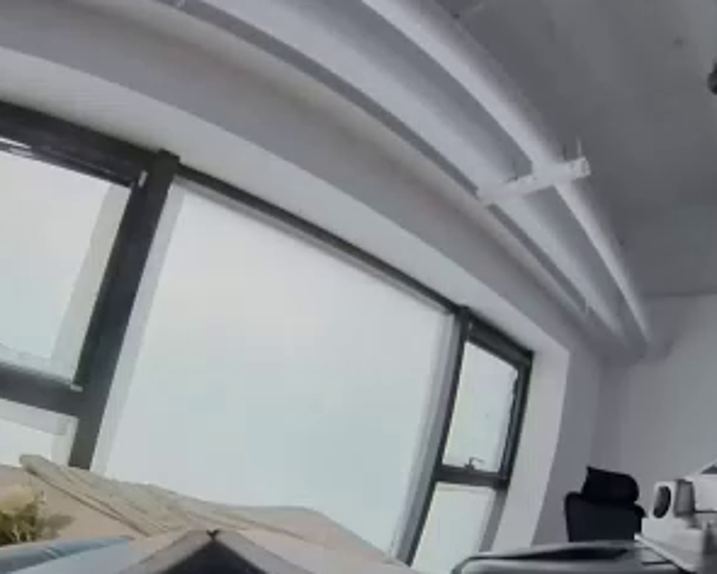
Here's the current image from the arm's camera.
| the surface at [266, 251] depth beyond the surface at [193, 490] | 0.36 m. |
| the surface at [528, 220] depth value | 1.70 m. |
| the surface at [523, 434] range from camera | 2.60 m. |
